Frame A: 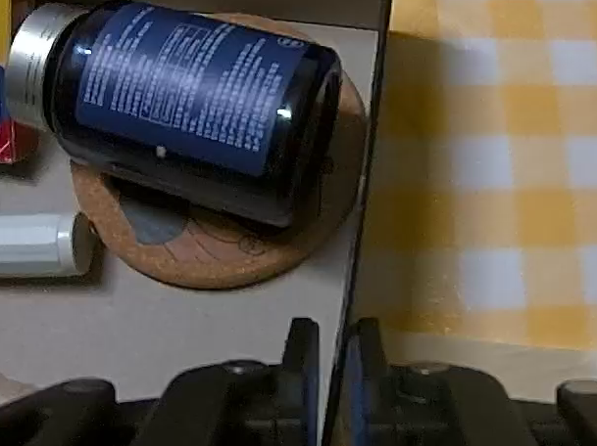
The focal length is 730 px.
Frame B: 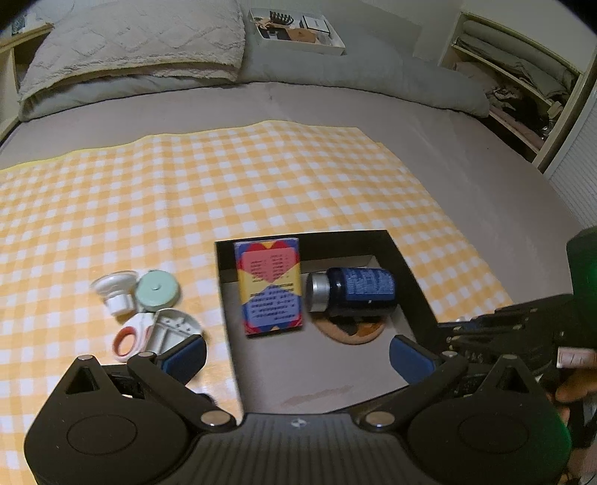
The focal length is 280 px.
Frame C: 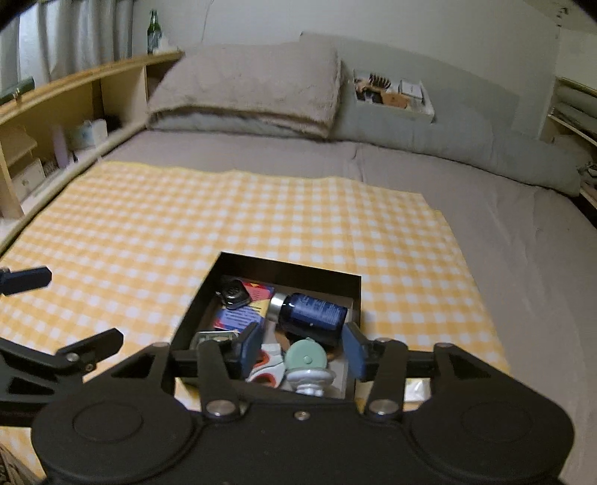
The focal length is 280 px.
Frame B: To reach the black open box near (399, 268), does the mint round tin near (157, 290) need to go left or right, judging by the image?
Right
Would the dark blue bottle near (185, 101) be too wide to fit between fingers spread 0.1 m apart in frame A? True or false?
False
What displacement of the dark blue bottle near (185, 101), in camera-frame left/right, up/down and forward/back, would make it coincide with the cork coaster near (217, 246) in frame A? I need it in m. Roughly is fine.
Right 0.00 m; down 0.04 m; forward 0.03 m
